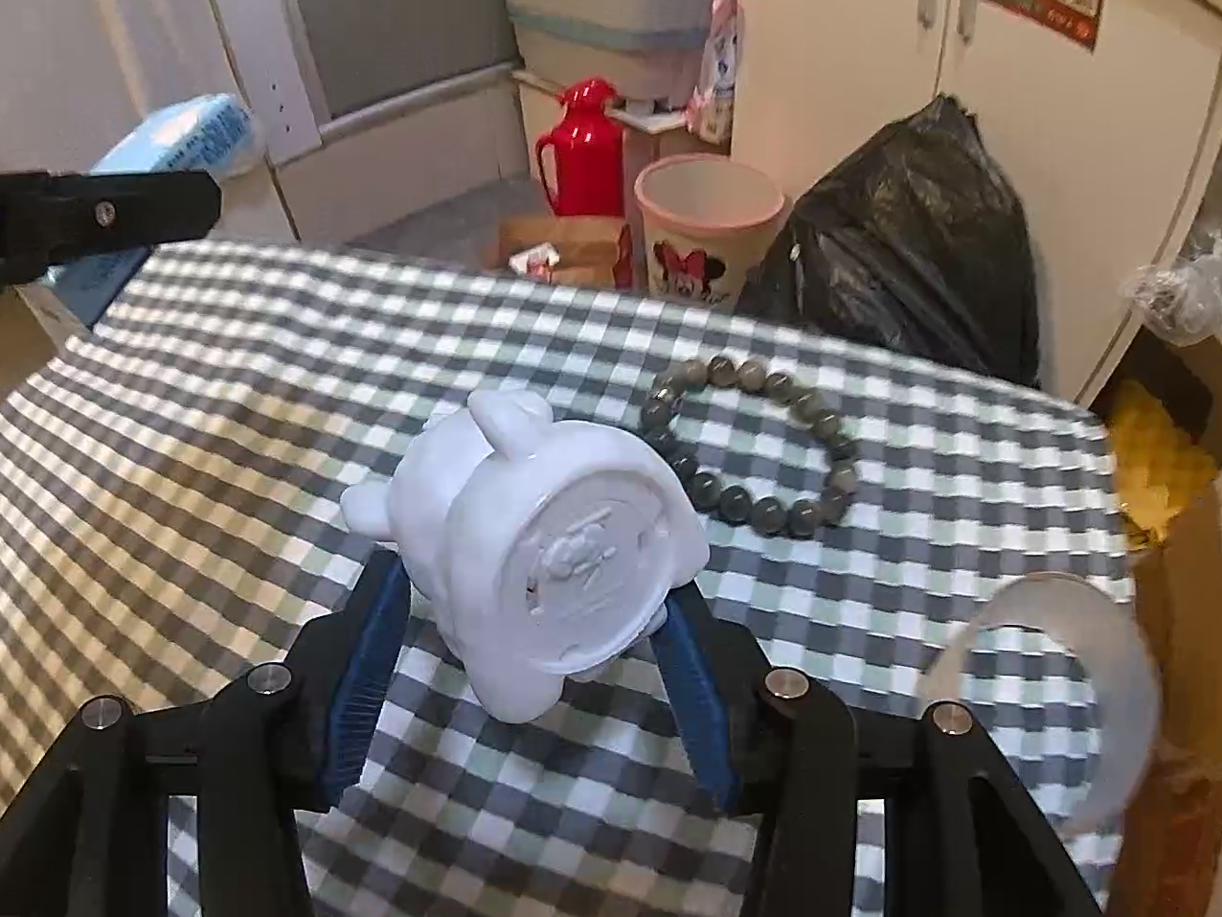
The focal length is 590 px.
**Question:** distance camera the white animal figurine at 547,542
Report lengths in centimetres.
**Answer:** Approximately 9.0 cm.

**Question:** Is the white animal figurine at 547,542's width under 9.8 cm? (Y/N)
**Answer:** Y.

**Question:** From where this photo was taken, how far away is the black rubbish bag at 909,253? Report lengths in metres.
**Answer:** Approximately 0.548 m.

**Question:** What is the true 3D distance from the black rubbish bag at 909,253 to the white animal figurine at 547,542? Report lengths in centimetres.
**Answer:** Approximately 65.6 cm.

